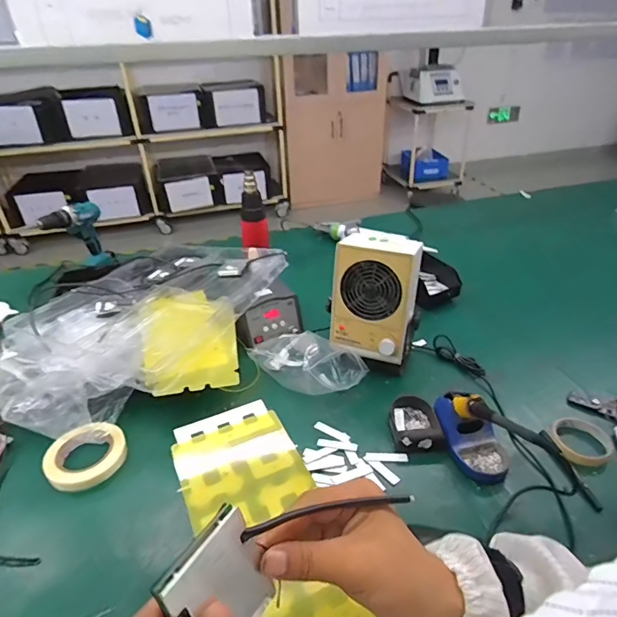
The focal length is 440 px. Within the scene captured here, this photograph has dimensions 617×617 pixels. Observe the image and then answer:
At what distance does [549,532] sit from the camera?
0.58 m

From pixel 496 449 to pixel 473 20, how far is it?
634 millimetres

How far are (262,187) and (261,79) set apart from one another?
62.9 cm

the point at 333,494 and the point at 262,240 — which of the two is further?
the point at 262,240

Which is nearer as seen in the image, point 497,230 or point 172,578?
point 172,578

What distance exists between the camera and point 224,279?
37.88 inches

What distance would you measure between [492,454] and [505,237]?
0.97 m

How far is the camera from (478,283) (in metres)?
1.43

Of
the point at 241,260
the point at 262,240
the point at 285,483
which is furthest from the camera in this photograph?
the point at 262,240

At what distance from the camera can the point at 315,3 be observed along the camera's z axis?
59.4 centimetres

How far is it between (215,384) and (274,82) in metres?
2.40

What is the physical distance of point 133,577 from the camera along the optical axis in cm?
72.8

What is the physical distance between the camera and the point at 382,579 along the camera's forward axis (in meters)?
0.27

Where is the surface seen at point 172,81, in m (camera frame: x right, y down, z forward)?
(-0.754, -1.258, 2.428)

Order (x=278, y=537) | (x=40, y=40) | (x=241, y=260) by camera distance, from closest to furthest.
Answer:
(x=278, y=537) < (x=40, y=40) < (x=241, y=260)

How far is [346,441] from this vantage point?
0.70 m

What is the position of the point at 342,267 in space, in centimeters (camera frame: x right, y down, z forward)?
(6.0, -7.3, 77.8)

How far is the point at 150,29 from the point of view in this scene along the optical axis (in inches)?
22.24

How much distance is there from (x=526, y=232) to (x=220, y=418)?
1248mm

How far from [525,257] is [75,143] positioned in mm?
2352

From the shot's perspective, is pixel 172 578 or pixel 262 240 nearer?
pixel 172 578

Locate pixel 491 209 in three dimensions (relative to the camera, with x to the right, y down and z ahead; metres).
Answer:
(0.629, -0.342, 1.507)

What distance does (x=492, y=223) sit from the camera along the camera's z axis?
1465 millimetres
